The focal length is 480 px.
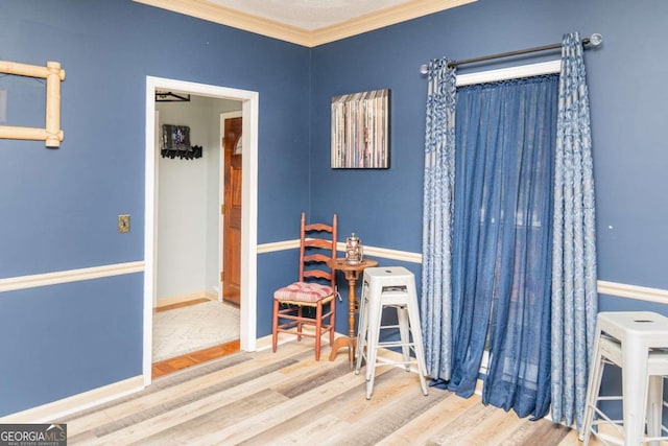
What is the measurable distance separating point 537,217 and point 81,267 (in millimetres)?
2718

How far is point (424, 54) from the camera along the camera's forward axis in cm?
334

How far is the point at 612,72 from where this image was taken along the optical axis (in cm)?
252

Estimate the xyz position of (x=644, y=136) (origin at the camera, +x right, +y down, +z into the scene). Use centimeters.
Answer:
(159, -44, 244)

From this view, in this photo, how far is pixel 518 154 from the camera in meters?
2.87

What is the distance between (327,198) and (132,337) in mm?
1849

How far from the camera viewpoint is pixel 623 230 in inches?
99.4

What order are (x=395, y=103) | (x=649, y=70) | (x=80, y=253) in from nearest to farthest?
(x=649, y=70)
(x=80, y=253)
(x=395, y=103)

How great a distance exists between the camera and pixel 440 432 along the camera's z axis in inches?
104

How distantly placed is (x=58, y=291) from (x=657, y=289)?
325cm

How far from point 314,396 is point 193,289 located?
8.87 feet

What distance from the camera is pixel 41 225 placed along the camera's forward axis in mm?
2682

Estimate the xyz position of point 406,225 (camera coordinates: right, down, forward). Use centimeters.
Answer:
(53, 2, 351)

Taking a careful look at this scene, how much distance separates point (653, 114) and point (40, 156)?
3280mm

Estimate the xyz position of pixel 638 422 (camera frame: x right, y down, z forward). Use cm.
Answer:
(132, 86, 206)

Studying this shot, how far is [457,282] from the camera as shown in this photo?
313 centimetres

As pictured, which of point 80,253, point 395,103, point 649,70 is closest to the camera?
point 649,70

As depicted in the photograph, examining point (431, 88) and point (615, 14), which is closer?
point (615, 14)

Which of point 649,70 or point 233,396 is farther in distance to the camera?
point 233,396

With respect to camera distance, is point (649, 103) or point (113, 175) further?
point (113, 175)

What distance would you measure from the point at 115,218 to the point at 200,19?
1528 mm

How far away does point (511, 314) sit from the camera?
290cm

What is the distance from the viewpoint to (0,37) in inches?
99.1
